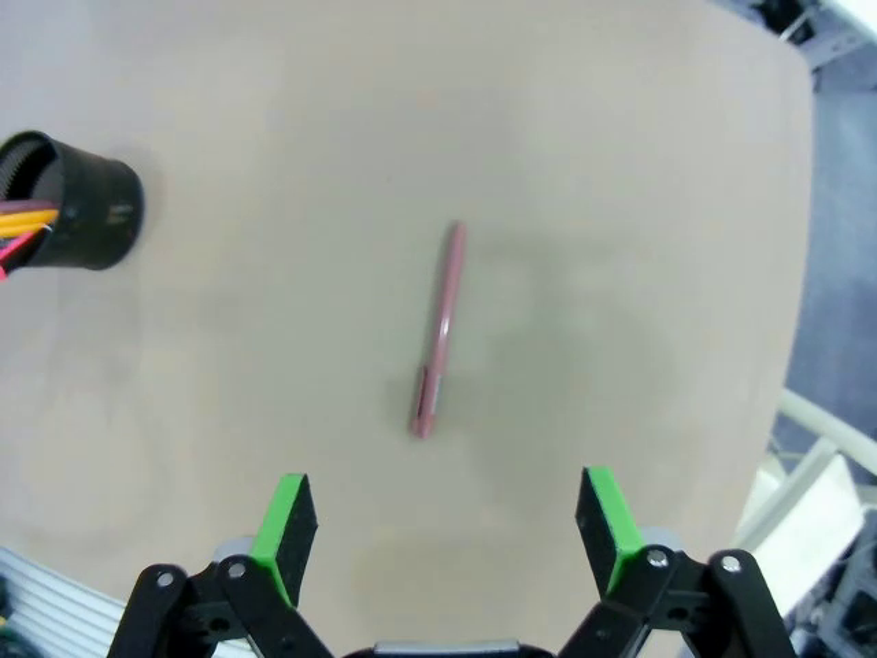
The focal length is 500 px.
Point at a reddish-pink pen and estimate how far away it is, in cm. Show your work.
Position in the image: (443, 333)
Edge pixels: (418, 436), (464, 226)
Span in pixels = √((464 - 418)² + (436 - 226)²) = 215 px
Actual span ≈ 13.7 cm
Depth = focal length · actual span / span in pixels = 500 · 13.7 / 215 = 31.9 cm
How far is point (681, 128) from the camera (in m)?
0.308
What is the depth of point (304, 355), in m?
0.315
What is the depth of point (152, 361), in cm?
31.1
